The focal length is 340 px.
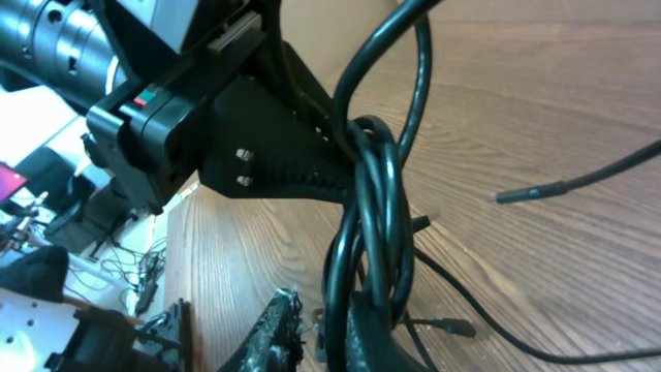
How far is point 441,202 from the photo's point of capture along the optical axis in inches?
16.15

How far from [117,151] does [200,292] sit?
1.669 ft

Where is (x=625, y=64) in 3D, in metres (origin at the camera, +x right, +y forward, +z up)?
(0.355, 0.397, 0.143)

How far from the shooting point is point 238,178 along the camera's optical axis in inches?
5.97

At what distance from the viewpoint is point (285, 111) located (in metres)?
0.13

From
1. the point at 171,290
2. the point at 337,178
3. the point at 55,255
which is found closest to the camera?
the point at 337,178

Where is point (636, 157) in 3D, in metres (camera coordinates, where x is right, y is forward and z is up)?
(0.294, 0.317, 0.025)

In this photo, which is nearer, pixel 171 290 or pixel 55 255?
pixel 171 290

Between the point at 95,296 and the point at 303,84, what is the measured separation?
305.2 cm

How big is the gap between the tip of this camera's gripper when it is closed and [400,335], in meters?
0.27

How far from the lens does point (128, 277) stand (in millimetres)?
2667

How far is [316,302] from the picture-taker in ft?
1.35

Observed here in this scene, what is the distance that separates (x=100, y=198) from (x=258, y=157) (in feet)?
12.40

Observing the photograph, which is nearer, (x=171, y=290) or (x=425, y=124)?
(x=425, y=124)

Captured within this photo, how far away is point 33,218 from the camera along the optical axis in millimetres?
2002

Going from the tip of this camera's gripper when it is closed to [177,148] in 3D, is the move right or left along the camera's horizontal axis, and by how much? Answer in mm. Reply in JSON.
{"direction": "left", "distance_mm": 52}

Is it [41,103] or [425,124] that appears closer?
[425,124]

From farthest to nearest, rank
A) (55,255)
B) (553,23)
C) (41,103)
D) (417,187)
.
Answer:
(41,103), (55,255), (553,23), (417,187)

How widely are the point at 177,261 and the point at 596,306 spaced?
2.175ft

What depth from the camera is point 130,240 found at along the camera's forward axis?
3.15 meters

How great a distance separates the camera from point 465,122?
483mm

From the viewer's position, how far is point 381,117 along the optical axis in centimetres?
62.0

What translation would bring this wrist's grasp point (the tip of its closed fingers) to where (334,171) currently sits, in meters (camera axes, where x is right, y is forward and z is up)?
(0.003, 0.045, 0.040)

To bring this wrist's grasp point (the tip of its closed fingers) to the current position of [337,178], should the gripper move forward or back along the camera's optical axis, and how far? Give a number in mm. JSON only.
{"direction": "forward", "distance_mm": 49}

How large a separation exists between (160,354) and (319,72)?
755 millimetres

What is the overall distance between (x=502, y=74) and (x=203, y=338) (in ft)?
1.94

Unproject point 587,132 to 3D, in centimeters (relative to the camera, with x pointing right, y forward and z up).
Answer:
(28.3, 36.3, 5.6)
